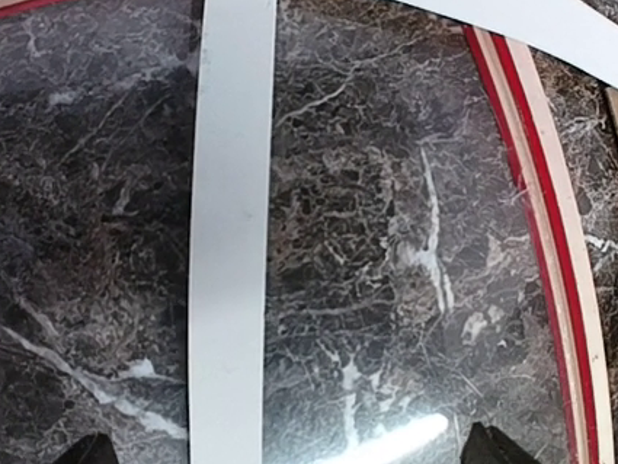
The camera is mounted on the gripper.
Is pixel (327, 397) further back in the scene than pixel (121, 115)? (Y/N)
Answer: Y
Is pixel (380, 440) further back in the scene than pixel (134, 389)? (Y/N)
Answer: Y
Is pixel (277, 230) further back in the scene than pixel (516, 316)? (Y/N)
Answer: N
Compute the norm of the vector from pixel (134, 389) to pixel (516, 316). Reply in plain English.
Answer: Estimated: 17.7 cm.
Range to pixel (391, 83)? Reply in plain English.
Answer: About 20.2 cm from the camera.
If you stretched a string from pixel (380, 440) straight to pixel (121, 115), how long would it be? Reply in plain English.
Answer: About 15.9 cm, straight-line.
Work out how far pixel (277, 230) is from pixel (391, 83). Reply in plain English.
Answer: I get 8.1 cm.
